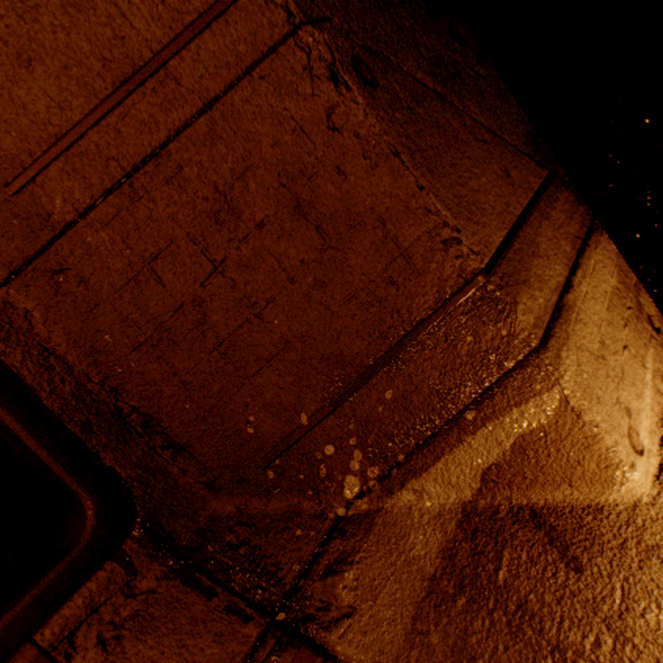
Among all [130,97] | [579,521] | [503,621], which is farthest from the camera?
[579,521]

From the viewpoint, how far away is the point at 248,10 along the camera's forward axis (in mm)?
1080

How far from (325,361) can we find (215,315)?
26cm

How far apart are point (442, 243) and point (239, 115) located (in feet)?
1.66

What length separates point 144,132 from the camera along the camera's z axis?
1.06m

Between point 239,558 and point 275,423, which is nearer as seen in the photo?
point 239,558

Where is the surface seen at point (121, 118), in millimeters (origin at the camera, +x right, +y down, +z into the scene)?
(-426, -424, 1053)

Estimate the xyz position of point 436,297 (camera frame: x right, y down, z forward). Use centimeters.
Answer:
(23, -7, 115)

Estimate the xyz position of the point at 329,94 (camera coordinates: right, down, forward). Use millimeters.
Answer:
(-6, -482, 1106)

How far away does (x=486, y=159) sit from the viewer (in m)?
1.41

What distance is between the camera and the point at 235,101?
42.6 inches

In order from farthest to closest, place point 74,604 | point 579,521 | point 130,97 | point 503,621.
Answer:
point 579,521, point 130,97, point 503,621, point 74,604

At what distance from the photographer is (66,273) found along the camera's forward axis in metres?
1.04

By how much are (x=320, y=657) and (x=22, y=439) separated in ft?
2.49

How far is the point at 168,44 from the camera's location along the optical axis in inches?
41.8

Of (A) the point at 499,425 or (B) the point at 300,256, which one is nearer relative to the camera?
(B) the point at 300,256

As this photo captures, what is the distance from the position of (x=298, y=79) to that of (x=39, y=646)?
1.19 meters

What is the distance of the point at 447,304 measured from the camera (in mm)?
1152

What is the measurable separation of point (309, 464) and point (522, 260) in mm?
733

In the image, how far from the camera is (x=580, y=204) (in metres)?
1.75

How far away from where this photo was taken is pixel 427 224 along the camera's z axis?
44.9 inches

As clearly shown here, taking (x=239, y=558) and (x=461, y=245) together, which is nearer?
(x=239, y=558)

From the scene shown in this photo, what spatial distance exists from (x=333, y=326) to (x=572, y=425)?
0.62 meters
